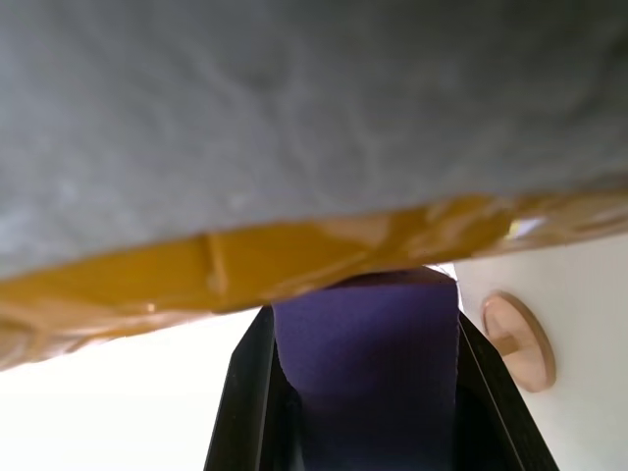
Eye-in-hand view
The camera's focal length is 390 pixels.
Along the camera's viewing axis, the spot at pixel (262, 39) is 4.3 cm out.
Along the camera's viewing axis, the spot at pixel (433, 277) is 6.1 cm out.
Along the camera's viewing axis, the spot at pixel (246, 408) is 6.2 cm out.
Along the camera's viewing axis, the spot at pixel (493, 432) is 6.1 cm out.
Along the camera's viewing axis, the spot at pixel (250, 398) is 6.3 cm out.
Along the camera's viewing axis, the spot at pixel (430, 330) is 6.1 cm out.
